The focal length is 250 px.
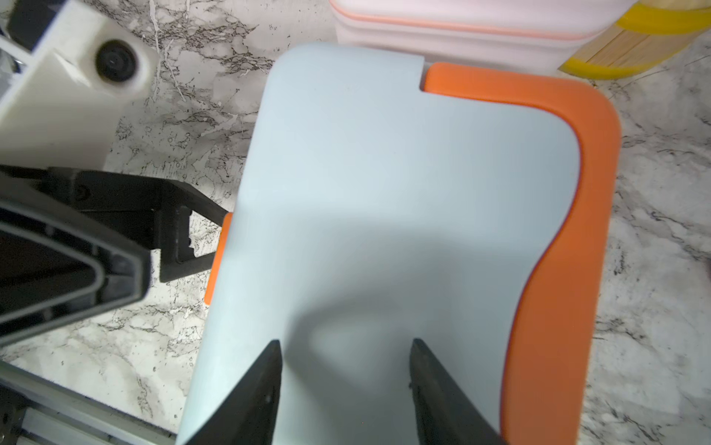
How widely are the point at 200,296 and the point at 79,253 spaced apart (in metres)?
0.20

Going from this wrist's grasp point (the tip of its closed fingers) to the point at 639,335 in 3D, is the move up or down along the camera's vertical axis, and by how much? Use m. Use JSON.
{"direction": "down", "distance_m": 0.048}

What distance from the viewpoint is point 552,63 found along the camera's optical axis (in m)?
0.11

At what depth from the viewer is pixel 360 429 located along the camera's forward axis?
3.71 inches

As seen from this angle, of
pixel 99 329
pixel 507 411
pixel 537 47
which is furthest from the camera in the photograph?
pixel 99 329

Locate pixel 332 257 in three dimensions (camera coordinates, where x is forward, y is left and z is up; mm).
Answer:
(102, 6, -16)

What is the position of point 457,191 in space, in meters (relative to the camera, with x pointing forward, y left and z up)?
(0.099, -0.044, 0.009)

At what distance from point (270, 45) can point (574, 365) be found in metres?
0.35

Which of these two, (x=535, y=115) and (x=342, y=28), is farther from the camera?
(x=342, y=28)

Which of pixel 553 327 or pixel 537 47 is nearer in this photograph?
pixel 553 327

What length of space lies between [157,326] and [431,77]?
33.2 centimetres

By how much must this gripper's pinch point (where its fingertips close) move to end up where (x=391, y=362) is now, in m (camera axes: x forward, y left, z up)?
(0.000, -0.017, -0.002)

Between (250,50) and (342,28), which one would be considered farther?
(250,50)

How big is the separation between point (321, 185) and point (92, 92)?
0.11m

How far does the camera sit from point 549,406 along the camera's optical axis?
88 millimetres

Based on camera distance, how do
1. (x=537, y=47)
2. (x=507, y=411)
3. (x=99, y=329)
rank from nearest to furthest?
(x=507, y=411) → (x=537, y=47) → (x=99, y=329)

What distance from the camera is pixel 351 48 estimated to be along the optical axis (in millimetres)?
113

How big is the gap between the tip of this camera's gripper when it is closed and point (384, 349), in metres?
0.01

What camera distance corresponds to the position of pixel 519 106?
0.10 meters

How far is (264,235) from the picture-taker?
0.345 feet

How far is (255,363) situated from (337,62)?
4.53 inches

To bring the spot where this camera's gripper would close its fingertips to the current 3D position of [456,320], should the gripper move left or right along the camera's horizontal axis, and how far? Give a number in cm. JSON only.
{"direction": "right", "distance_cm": 4.1}

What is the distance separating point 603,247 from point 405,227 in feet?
0.23

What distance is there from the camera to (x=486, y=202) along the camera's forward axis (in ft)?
0.32

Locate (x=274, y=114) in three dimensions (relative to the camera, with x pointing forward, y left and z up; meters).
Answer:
(0.111, 0.032, 0.042)

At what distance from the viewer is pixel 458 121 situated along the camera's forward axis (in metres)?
0.10

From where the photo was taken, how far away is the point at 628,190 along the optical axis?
23.1 centimetres
